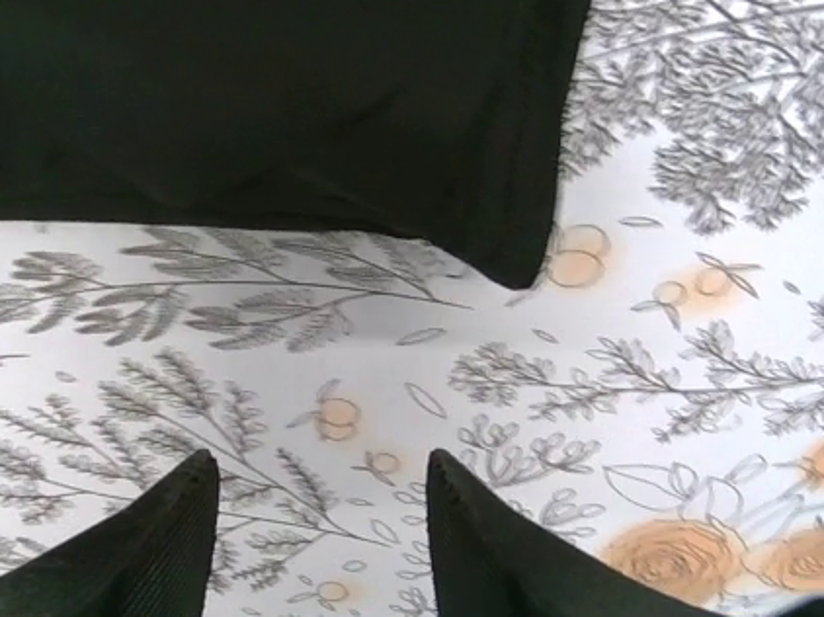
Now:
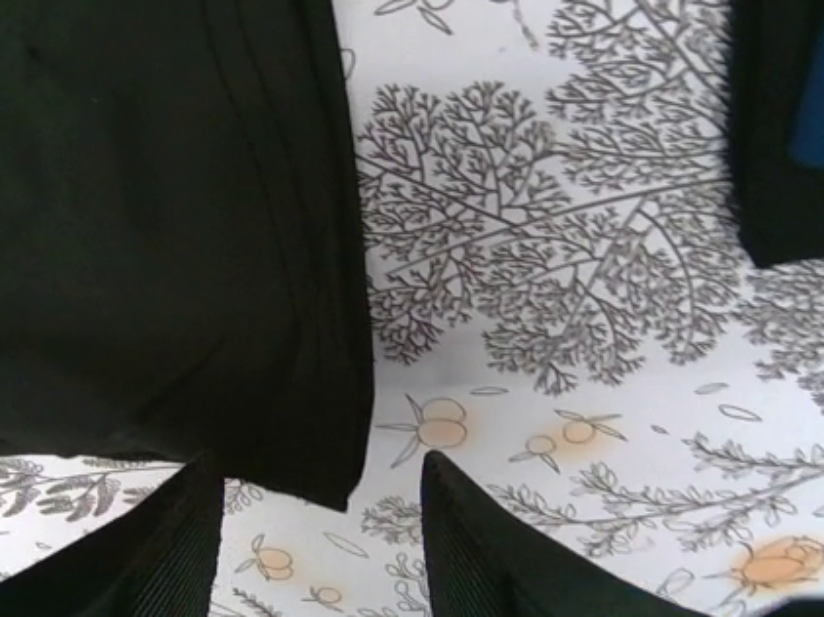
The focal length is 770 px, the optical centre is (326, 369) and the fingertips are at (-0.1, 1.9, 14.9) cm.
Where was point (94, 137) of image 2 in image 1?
out of view
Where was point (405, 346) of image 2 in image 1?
[570, 155]
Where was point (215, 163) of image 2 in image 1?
out of view
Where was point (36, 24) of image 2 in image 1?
out of view
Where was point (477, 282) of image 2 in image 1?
[672, 85]
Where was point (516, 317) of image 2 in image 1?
[697, 134]
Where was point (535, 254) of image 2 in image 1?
[742, 60]
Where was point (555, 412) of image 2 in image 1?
[697, 256]
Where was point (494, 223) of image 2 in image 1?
[714, 15]
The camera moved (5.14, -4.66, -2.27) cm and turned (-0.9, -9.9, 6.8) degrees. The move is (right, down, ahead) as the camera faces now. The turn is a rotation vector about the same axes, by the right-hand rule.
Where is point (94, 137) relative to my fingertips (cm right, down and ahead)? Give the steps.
In image 1: out of view, so can't triangulate
Estimated depth ≈ 14.0 cm
Right of the camera = (x − centre x) × depth ÷ focal length = (94 − 326) × 14.0 ÷ 770 = -4.2 cm
Down from the camera = (y − centre y) × depth ÷ focal length = (137 − 369) × 14.0 ÷ 770 = -4.2 cm
From the fingertips = (right, down, depth) − fingertips = (-4.2, -4.2, 14.0) − (-0.1, 1.9, 14.9) = (-4.1, -6.1, -0.9) cm
Is that point where the fingertips would close? no
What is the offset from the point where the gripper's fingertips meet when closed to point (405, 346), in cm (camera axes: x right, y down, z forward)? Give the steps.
In image 1: (570, 155)
Lens distortion: small
Without the rotation = (570, 155) rotated by (0.9, 9.9, -6.8) degrees = (697, 88)
Shift in x = 697 − 405 = 292 px
Pixels from centre = 697 − 326 = 371 px
Depth = (focal length × move right − pixels from centre × move ahead) ÷ shift = (770 × 5.14 − 371 × (-2.27)) ÷ 292 = (3957.8 − (-842.17)) ÷ 292 = 4799.97 ÷ 292 = 16.4 cm
Right of the camera = (x − centre x) × depth ÷ focal length = (405 − 326) × 16.4 ÷ 770 = 1.7 cm
Down from the camera = (y − centre y) × depth ÷ focal length = (346 − 369) × 16.4 ÷ 770 = -0.5 cm
From the fingertips = (right, down, depth) − fingertips = (1.7, -0.5, 16.4) − (-0.1, 1.9, 14.9) = (1.8, -2.4, 1.5) cm
Is that point where the fingertips would close? no
